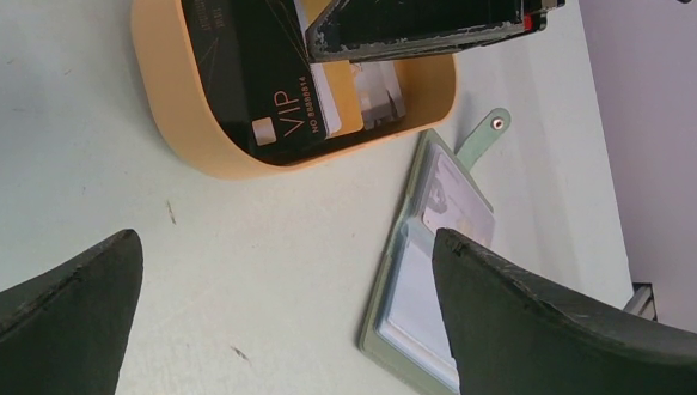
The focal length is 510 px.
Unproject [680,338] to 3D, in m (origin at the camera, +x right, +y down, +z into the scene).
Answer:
(0.047, 0.020, 0.079)

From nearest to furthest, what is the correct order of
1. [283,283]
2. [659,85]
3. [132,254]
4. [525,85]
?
[132,254], [283,283], [525,85], [659,85]

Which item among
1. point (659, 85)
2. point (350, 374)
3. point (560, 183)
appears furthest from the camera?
point (659, 85)

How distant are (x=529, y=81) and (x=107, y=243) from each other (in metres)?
0.475

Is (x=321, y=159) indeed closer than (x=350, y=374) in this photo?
Yes

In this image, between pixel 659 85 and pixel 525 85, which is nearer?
pixel 525 85

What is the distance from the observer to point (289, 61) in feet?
0.758

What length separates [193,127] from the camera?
183mm

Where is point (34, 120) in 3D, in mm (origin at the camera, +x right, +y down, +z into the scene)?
(-110, -27, 168)

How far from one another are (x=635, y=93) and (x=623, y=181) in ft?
0.391

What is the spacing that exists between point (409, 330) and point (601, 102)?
0.575m

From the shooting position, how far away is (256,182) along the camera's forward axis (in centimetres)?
24.2

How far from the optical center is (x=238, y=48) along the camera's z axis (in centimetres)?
21.8

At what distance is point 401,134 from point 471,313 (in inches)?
6.27

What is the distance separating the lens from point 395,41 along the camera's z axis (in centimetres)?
20.2

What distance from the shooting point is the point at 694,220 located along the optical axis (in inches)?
28.06

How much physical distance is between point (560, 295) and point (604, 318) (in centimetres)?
1.2

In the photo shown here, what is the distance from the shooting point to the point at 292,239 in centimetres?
25.7

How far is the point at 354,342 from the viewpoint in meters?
0.285

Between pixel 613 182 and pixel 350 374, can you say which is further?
pixel 613 182

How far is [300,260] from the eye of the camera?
0.851 ft

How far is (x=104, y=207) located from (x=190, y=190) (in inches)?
1.52

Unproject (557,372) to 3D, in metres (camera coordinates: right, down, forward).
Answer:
(0.032, 0.027, 0.085)
